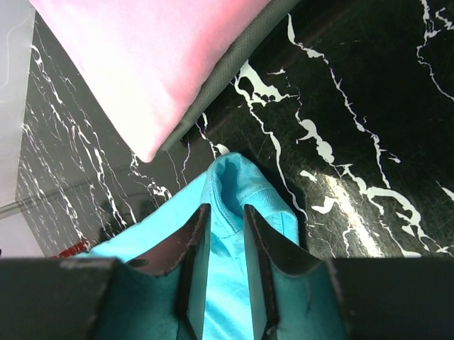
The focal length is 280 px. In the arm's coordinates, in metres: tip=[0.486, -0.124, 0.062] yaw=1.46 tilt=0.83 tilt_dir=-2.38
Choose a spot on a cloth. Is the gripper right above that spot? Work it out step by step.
Cloth: pixel (232, 183)
Where the gripper would land: (262, 188)
Offset right in the picture: about -0.024 m
Offset up in the picture: about -0.003 m
Picture right, in the arm's axes = (cos(yaw), sin(yaw)) = (cos(1.46), sin(1.46)) = (0.111, 0.994)
Picture up, in the arm's axes = (-sin(yaw), cos(yaw)) = (-0.994, 0.111)
Move = offset right * picture right + offset up * picture up = -0.024 * (0.111, 0.994) + (-0.003) * (-0.994, 0.111) = (0.000, -0.024) m
Target = tip + move = (0.486, -0.124) + (0.000, -0.024) = (0.486, -0.148) m
Length of the move = sqrt(0.000^2 + (-0.024)^2) = 0.024 m
Lined up (within 0.02 m)? 0.024 >= 0.02, so no
